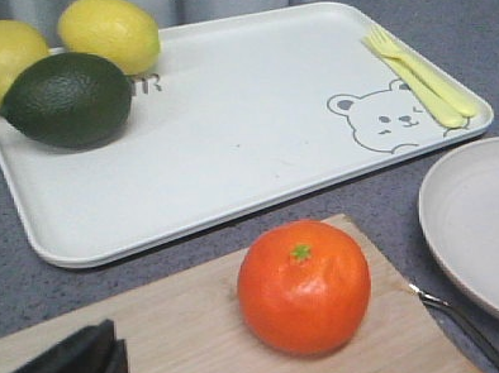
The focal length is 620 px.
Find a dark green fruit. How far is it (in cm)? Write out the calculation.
Location: (69, 100)
Opposite edges: (58, 144), (76, 54)
Size in pixels = √((76 - 58)² + (144 - 54)²) = 92 px
Actual size ≈ 6.4 cm
Depth = focal length · actual size / size in pixels = 620 · 6.4 / 92 = 43.1 cm
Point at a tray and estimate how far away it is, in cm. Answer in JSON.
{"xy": [262, 109], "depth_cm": 52.8}
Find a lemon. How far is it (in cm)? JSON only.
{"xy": [108, 27], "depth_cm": 49.5}
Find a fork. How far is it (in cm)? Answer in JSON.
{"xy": [386, 48], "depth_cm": 61.3}
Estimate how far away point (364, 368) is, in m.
0.330
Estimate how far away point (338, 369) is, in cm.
32.8
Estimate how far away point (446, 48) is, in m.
0.653
